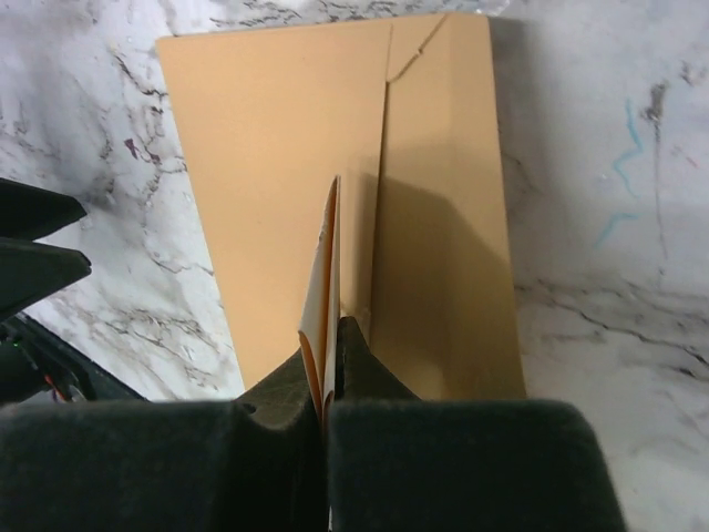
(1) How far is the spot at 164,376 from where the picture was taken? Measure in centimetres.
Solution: 29.5 centimetres
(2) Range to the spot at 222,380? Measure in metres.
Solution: 0.247 metres
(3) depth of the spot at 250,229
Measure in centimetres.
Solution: 16.9 centimetres
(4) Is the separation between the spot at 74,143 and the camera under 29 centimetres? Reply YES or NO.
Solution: YES
